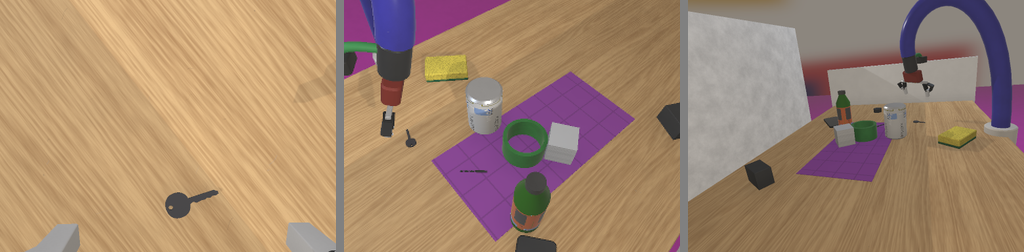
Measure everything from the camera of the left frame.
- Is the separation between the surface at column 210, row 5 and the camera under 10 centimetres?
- No.
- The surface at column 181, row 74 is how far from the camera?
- 23.0 centimetres.
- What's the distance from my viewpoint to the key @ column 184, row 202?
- 21.4 centimetres.
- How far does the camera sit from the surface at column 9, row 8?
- 23.7 centimetres.
